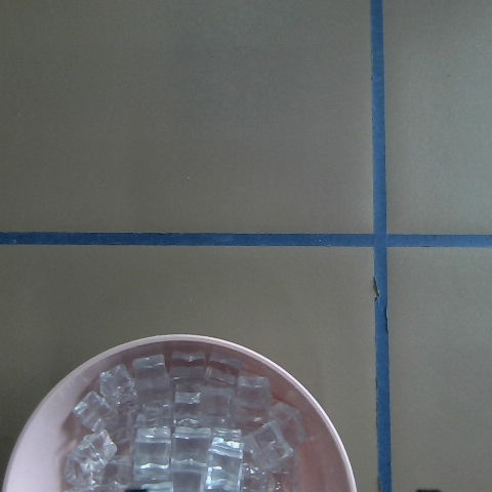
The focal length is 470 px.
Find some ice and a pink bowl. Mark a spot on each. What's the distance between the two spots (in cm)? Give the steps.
Ice: pixel (152, 450), depth ≈ 30.6 cm
Pink bowl: pixel (49, 435), depth ≈ 30.1 cm
Offset across the image ≈ 6.5 cm
Depth offset = 30.6 - 30.1 = 0.5 cm
Total distance = sqrt(offset across the image^2 + depth offset^2) = sqrt(6.5^2 + 0.5^2) = 6.5 cm
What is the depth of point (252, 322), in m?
0.370
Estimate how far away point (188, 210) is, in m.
0.378
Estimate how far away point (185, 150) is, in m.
0.382
